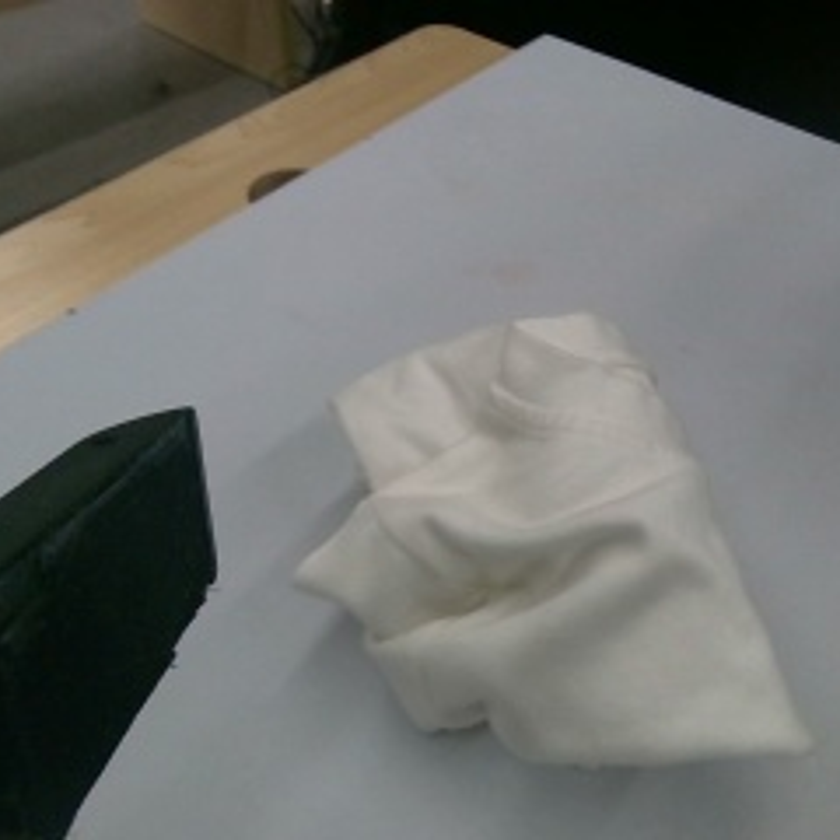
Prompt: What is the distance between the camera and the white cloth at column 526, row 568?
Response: 19.7cm

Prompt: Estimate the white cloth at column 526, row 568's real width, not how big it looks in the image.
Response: 10.2cm

